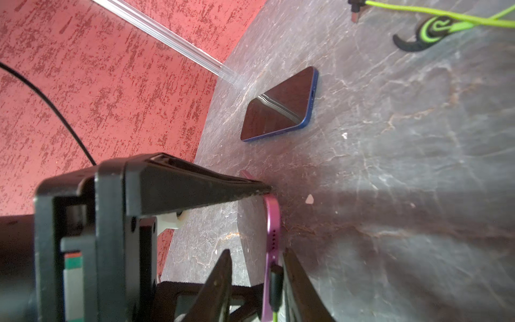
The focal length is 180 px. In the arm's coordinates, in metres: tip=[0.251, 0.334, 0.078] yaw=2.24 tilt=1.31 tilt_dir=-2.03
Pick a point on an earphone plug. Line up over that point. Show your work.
Earphone plug: pixel (276, 278)
Spot straight below the gripper: (255, 260)
Error right in the image ≈ -0.003 m
Error up in the image ≈ -0.007 m
Image right, in the arm's axes = (cos(yaw), sin(yaw)) = (cos(2.24), sin(2.24)) = (-0.620, 0.784)
Image up, in the arm's axes = (-sin(yaw), cos(yaw)) = (-0.784, -0.620)
Move = error right × image right + error up × image up = -0.003 × (-0.620, 0.784) + (-0.007) × (-0.784, -0.620) = (0.007, 0.002) m
Target = tip + move = (0.251, 0.334) + (0.007, 0.002) = (0.258, 0.336) m
Length of the move = √(0.007² + 0.002²) = 0.007 m
Lined up before the move (within 0.02 m)? 0.007 < 0.02, so yes
